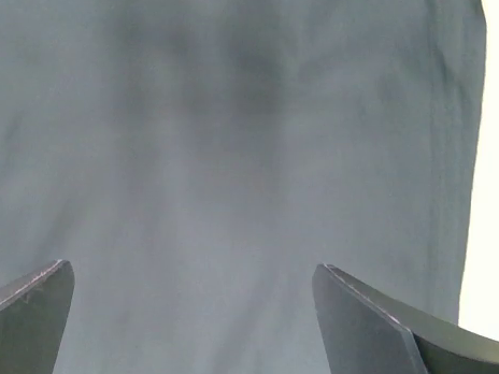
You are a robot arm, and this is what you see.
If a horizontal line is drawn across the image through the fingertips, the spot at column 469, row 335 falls below it.
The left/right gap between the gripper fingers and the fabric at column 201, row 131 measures 0.5 centimeters right.
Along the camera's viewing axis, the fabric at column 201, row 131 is 21.8 centimeters out.
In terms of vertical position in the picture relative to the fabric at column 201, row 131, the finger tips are further down.
